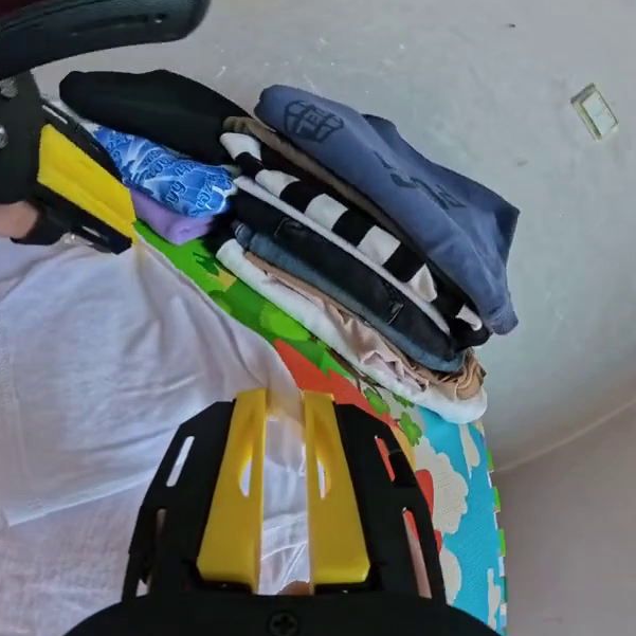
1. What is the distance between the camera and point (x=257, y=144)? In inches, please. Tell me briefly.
In camera coordinates, point (x=257, y=144) has a depth of 20.1 in.
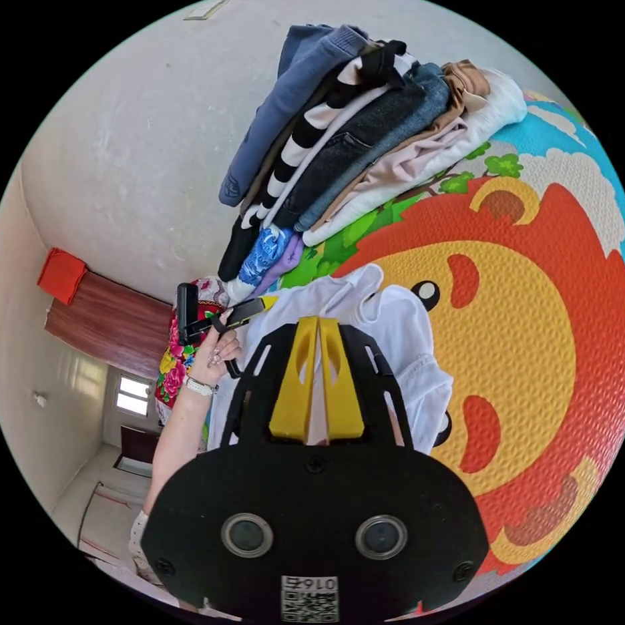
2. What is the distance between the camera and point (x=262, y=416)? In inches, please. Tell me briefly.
In camera coordinates, point (x=262, y=416) has a depth of 2.4 in.
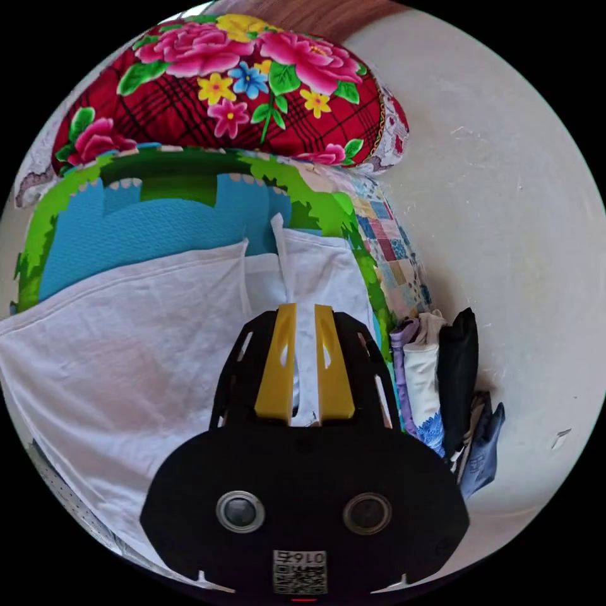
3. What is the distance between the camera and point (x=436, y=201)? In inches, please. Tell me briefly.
In camera coordinates, point (x=436, y=201) has a depth of 23.2 in.
